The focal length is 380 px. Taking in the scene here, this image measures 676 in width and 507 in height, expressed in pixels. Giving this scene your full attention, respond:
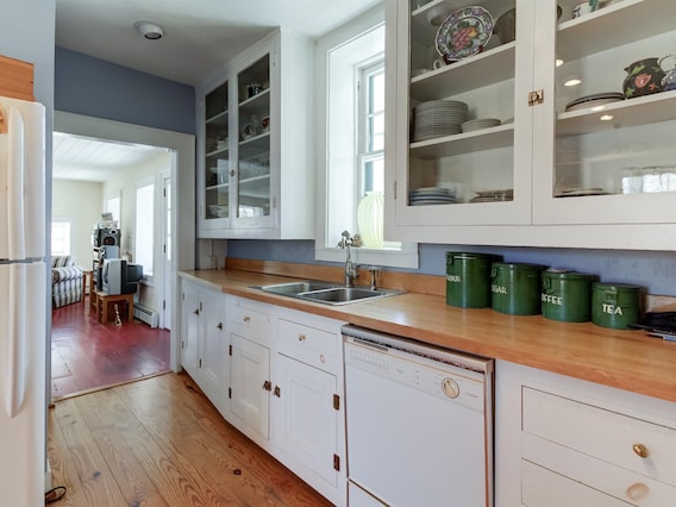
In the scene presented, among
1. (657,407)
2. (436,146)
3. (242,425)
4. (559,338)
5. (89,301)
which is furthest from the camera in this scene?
(89,301)

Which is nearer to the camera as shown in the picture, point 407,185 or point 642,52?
point 642,52

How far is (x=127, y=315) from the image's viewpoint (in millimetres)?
5379

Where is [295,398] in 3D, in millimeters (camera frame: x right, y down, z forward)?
(-194, 662, 1736)

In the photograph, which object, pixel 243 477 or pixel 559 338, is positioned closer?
pixel 559 338

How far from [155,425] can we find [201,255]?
144 cm

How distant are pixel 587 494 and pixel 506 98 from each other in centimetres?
133

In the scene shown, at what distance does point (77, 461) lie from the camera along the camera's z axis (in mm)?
1990

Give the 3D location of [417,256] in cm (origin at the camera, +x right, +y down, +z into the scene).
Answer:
(40, 1, 192)

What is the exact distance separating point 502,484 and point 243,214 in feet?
7.18

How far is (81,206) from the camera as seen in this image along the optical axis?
7.75 m

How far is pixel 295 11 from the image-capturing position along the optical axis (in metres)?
2.13

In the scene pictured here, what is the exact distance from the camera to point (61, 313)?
229 inches

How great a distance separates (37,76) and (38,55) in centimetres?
11

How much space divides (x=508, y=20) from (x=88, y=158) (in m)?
6.06

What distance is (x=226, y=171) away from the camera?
289cm

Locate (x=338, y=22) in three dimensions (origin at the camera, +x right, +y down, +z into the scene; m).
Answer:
(0.00, -1.35, 2.21)

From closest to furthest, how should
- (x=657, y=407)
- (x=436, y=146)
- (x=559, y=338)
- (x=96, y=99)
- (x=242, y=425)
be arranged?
(x=657, y=407)
(x=559, y=338)
(x=436, y=146)
(x=242, y=425)
(x=96, y=99)

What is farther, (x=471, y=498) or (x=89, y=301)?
(x=89, y=301)

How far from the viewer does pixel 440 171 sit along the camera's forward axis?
5.51 feet

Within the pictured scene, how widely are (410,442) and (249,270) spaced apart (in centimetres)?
216

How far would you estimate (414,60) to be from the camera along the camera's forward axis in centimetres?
166

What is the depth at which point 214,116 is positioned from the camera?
120 inches
